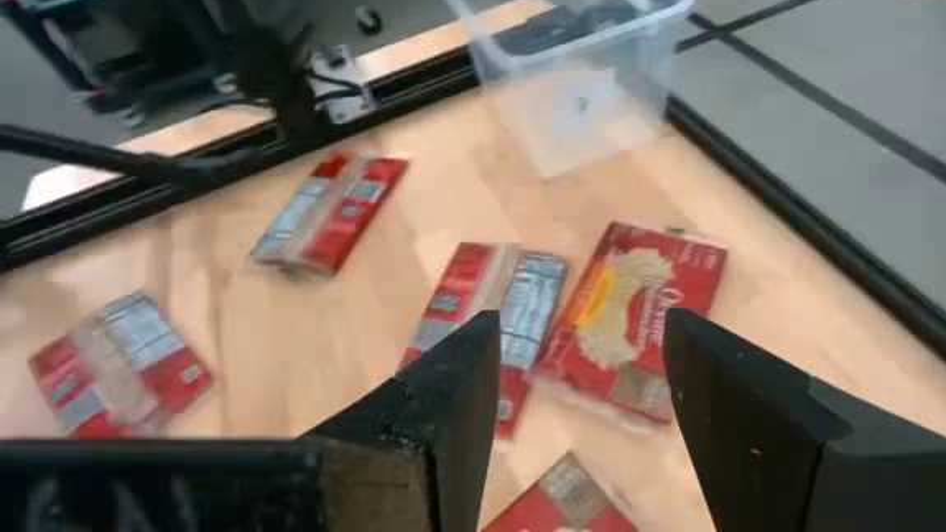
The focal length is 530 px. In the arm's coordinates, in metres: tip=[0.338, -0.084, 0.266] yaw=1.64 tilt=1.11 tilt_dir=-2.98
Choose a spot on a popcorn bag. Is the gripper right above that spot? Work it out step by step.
Popcorn bag: at (652, 270)
Where the gripper would land: below the image
Offset right in the image ≈ 0.045 m
Offset up in the image ≈ 0.216 m
Image right, in the arm's axes = (cos(yaw), sin(yaw)) = (cos(1.64), sin(1.64)) = (-0.069, 0.998)
Image up, in the arm's axes = (-sin(yaw), cos(yaw)) = (-0.998, -0.069)
Move = offset right * image right + offset up * image up = 0.045 * (-0.069, 0.998) + 0.216 * (-0.998, -0.069) = (-0.219, 0.030) m
Target = tip + move = (0.338, -0.084) + (-0.219, 0.030) = (0.119, -0.054) m
Distance to move = sqrt((-0.219)^2 + 0.030^2) = 0.221 m
Lined up (within 0.02 m)? 0.221 >= 0.02, so no
